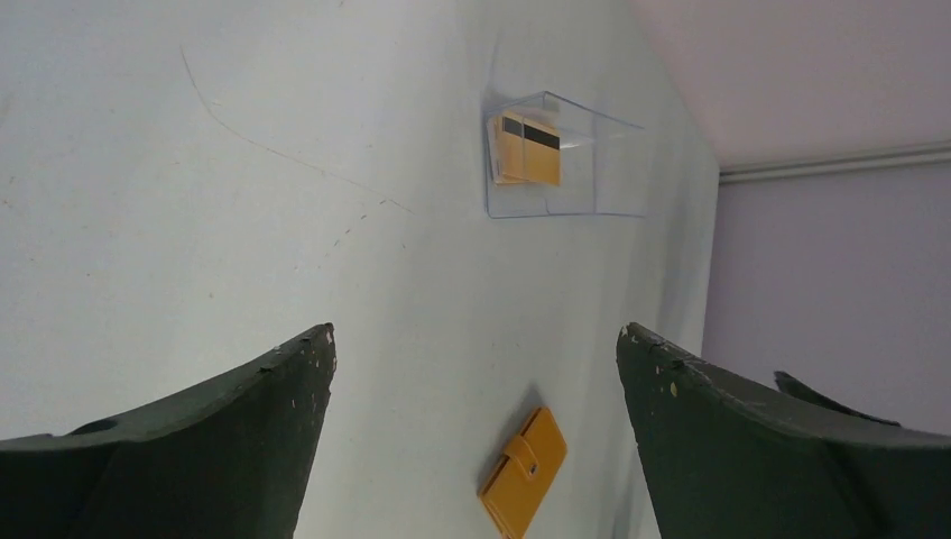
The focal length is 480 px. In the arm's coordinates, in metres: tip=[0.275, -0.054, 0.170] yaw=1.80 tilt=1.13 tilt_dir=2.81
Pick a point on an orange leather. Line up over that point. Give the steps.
Orange leather: pixel (513, 491)
Spot straight below the gripper: (248, 307)
Gap right in the picture ≈ 0.220 m
Gap up in the picture ≈ -0.172 m
Picture right, in the arm's axes = (cos(yaw), sin(yaw)) = (cos(1.80), sin(1.80)) = (-0.227, 0.974)
Picture up, in the arm's axes = (-sin(yaw), cos(yaw)) = (-0.974, -0.227)
Move = gap right × picture right + gap up × picture up = 0.220 × (-0.227, 0.974) + (-0.172) × (-0.974, -0.227) = (0.118, 0.253) m
New position = tip + move = (0.275, -0.054) + (0.118, 0.253) = (0.393, 0.199) m
Length of the move = √(0.118² + 0.253²) = 0.279 m
Lined up to begin with (within 0.02 m)? 0.279 ≥ 0.02, so no
